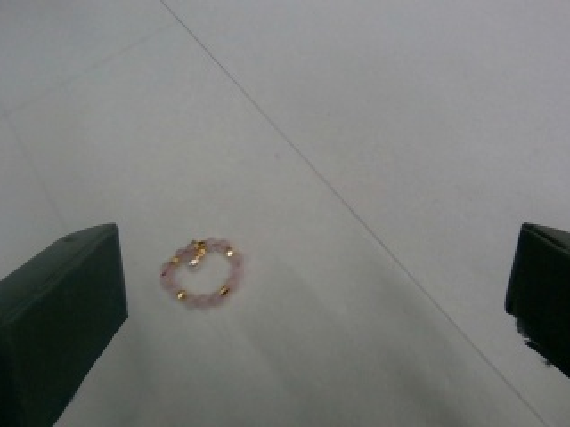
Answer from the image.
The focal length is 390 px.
**Question:** Depth estimate for the spot at pixel <203, 27>, please. Answer in a sentence.
**Answer:** That's 18.5 cm.

**Question:** Tell me the distance between the spot at pixel <196, 360> and the spot at pixel <390, 385>. Answer in a sentence.
**Answer:** It's about 6.2 cm.

**Question:** Estimate depth: the spot at pixel <291, 185>. Tell me briefly.
**Answer:** Close to 14.9 cm.

**Question:** Which sits in front relative to the camera, the spot at pixel <535, 317> or the spot at pixel <203, 200>? Tell me briefly.
**Answer:** Should be the spot at pixel <535, 317>.

**Question:** The spot at pixel <390, 385>: more than 15 cm from the lens or not?
**Answer:** no

**Question:** The spot at pixel <97, 233> closer than 12 cm to the lens?
**Answer:** yes

**Question:** Any idea how far the spot at pixel <291, 185> is from the spot at pixel <203, 200>? Tell me briefly.
**Answer:** Close to 3.4 cm.

**Question:** The spot at pixel <97, 233> to the spot at pixel <203, 27>, how far? Tell me briefly.
**Answer:** Roughly 14.0 cm in a straight line.

